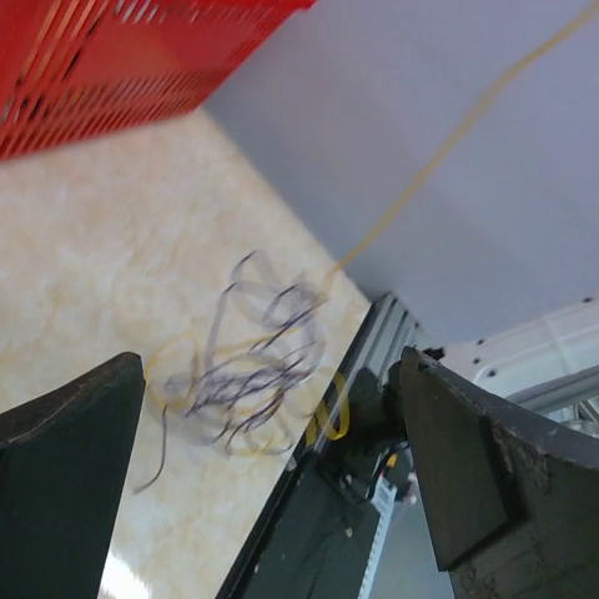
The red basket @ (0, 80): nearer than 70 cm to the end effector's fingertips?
Yes.

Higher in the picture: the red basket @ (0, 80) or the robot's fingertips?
The red basket @ (0, 80).

